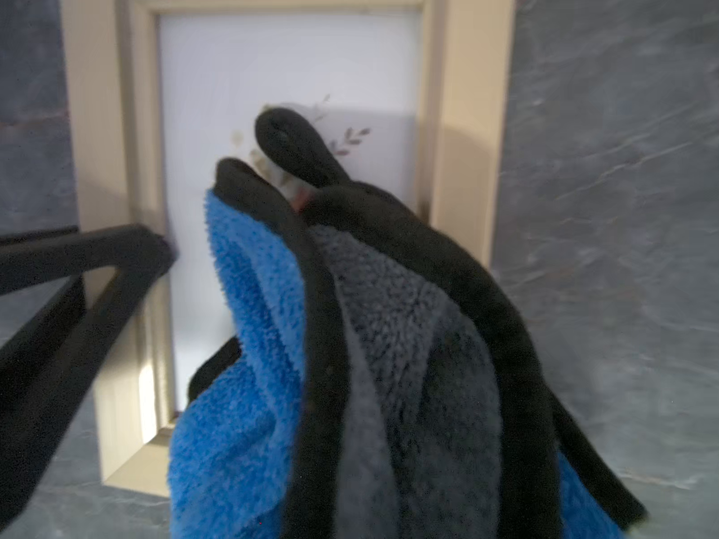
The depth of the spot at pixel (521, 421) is 60 mm.
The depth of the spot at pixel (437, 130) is 95 mm.
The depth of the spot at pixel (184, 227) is 122 mm.
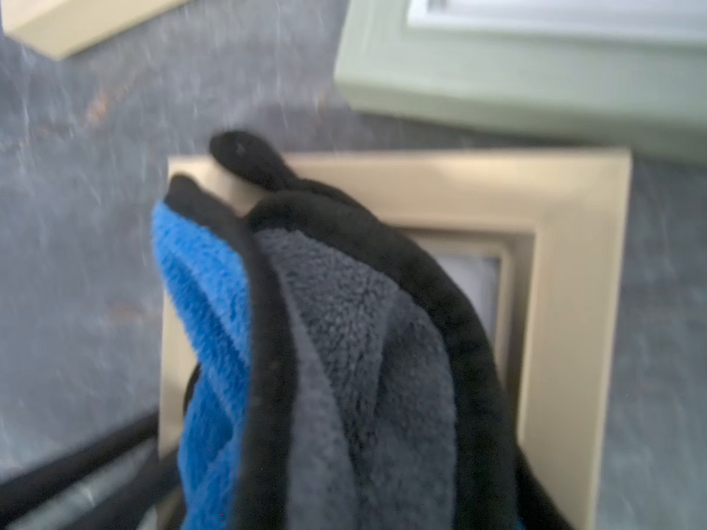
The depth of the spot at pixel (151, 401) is 145 mm.
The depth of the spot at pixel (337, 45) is 110 mm.
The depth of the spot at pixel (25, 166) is 166 mm.
